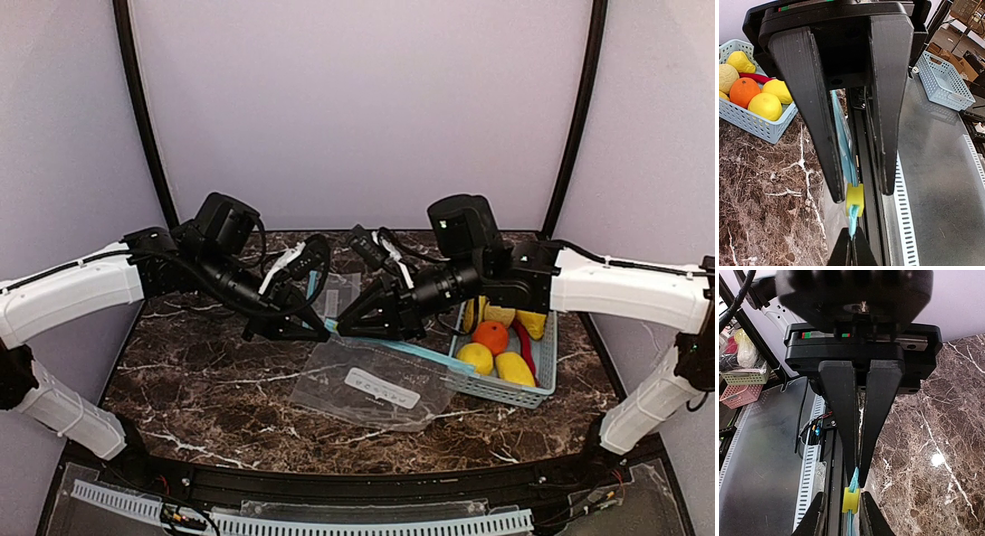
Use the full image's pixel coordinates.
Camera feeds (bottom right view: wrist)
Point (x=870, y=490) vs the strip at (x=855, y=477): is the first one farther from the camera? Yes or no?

Yes

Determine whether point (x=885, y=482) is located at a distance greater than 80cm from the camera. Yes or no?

No

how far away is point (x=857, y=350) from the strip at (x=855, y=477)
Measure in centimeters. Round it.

Roughly 7cm

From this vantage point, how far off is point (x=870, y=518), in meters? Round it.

Roughly 0.07m

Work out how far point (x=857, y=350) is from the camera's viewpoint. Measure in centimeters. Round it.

Roughly 10cm

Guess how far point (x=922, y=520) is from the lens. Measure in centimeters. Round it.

Roughly 28cm

